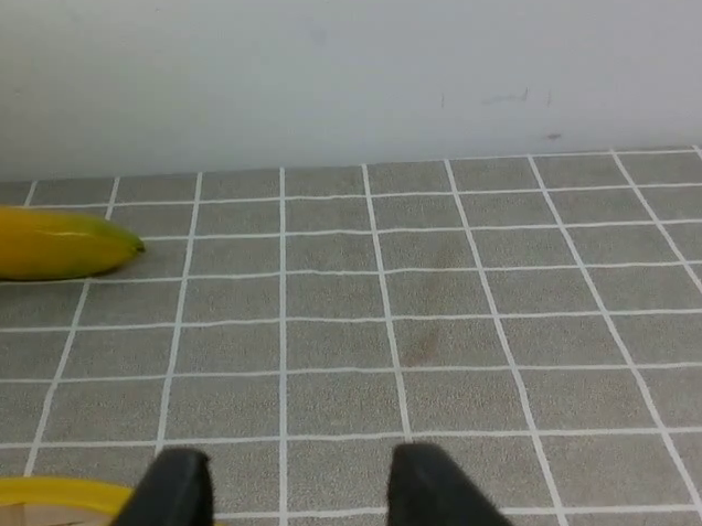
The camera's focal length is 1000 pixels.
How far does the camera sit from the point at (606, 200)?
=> The point at (606, 200) is at a depth of 546 millimeters.
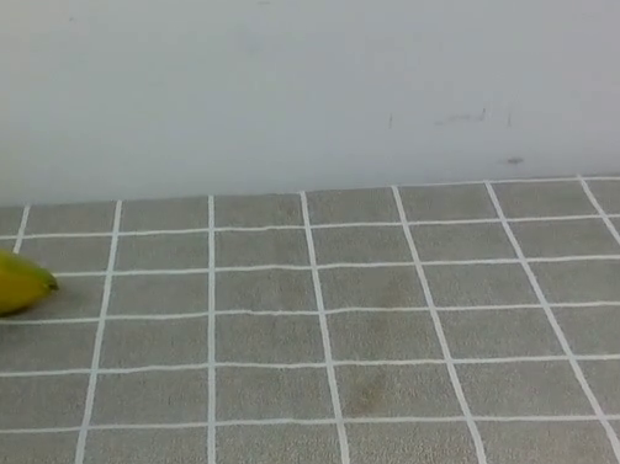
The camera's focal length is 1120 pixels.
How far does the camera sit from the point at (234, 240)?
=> The point at (234, 240) is at a depth of 541 millimeters.
